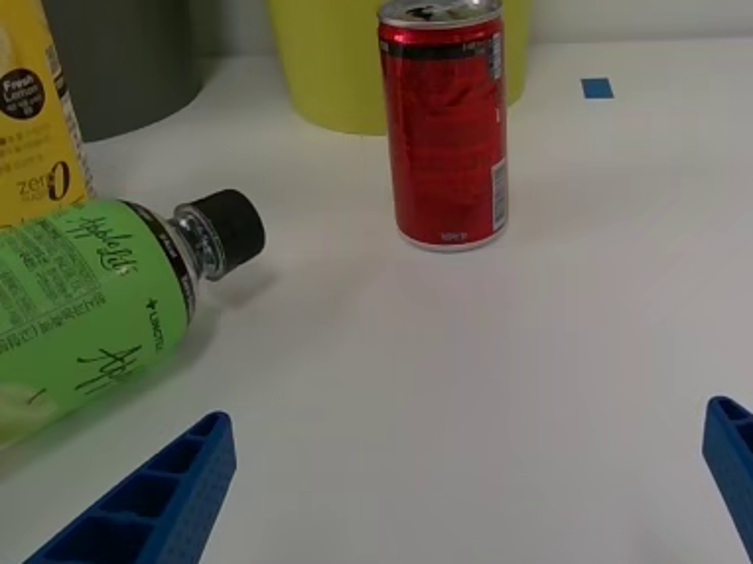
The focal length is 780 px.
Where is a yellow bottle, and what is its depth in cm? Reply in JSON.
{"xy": [40, 146], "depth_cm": 32.3}
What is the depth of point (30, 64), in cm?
31.0
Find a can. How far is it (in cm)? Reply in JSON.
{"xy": [444, 71], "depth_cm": 30.1}
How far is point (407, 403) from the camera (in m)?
0.264
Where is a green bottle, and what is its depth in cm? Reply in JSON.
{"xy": [79, 304], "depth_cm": 23.6}
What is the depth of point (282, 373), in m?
0.279
